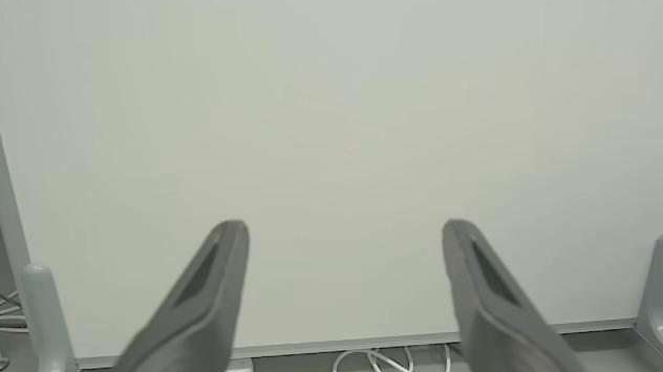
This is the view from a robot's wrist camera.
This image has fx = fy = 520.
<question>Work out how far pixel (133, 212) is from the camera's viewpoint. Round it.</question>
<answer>0.72 meters.</answer>
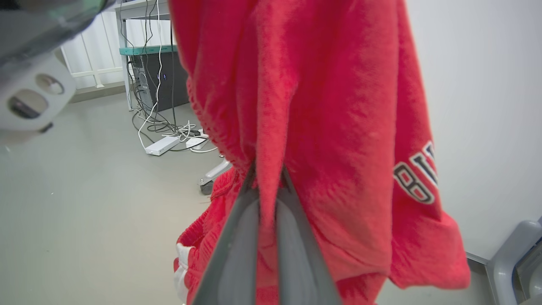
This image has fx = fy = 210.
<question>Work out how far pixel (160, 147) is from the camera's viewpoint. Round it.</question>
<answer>1.20 meters.</answer>
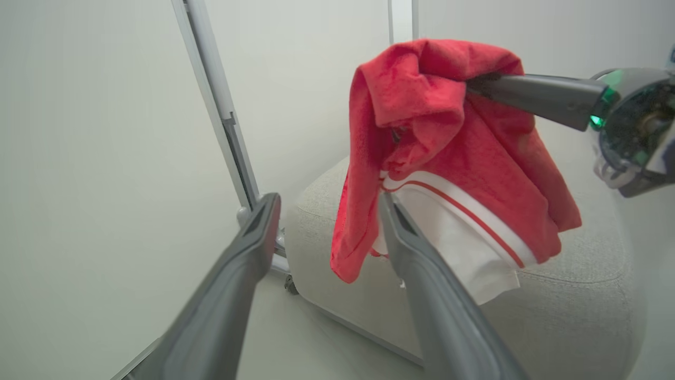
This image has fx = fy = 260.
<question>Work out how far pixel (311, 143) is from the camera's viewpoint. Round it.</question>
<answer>0.97 meters.</answer>
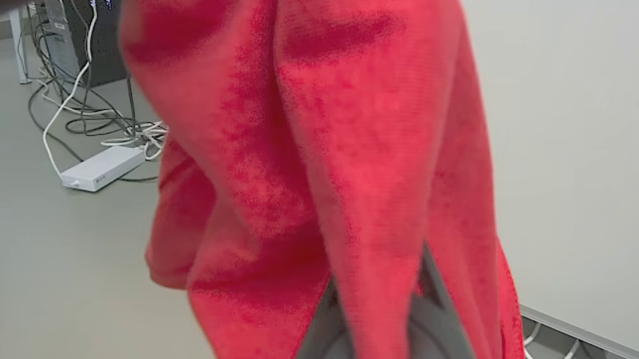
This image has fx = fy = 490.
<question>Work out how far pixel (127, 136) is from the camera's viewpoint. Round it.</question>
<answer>1.51 meters.</answer>
